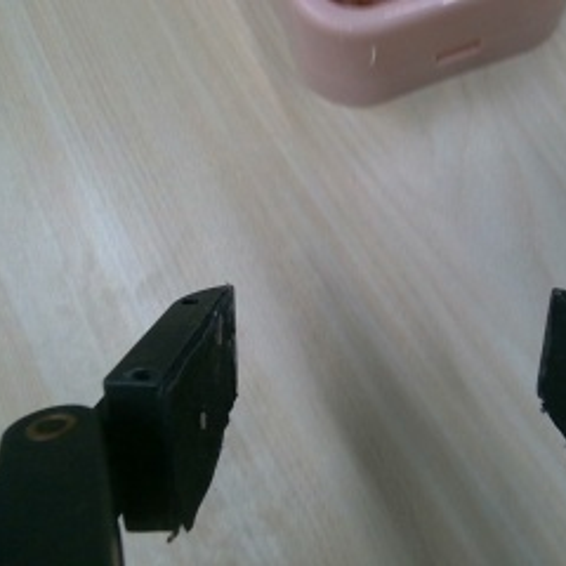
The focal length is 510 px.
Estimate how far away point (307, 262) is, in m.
0.15
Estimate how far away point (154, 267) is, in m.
0.15
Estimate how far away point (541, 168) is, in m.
0.15
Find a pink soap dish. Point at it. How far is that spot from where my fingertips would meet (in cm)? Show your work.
Where the fingertips would meet: pixel (379, 312), depth ≈ 11.2 cm
Pink soap dish: pixel (376, 45), depth ≈ 13.0 cm
Ahead = object depth - fingertip depth = 13.0 - 11.2 = 1.8 cm
Right of the fingertips ≈ 0.1 cm
Down from the fingertips ≈ -6.7 cm
Distance = √(ahead² + right² + down²) = √(1.8² + 0.1² + (-6.7)²) = 6.9 cm
